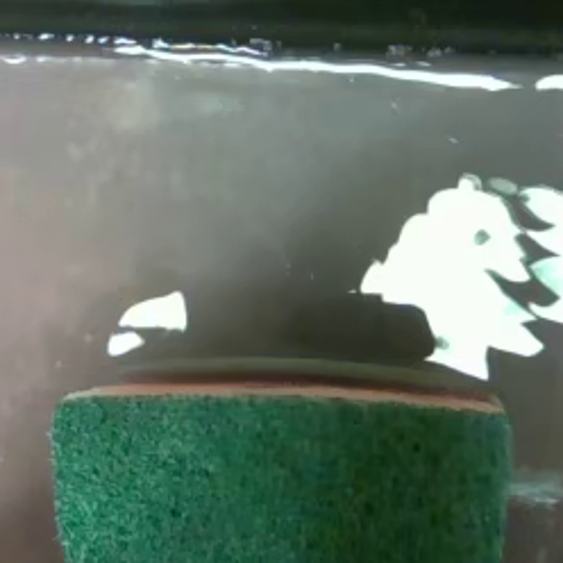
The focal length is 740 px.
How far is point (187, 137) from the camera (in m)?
0.115
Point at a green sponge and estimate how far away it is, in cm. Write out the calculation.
Pixel: (278, 514)
Edge pixels: (66, 558), (498, 558)
Apparent span = 498 - 66 = 432 px
Physical span: about 5.1 cm
Distance from the camera = focal length * physical span / apparent span = 740 * 5.1 / 432 = 8.7 cm
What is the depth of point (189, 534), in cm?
8.4
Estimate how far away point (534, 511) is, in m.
0.109
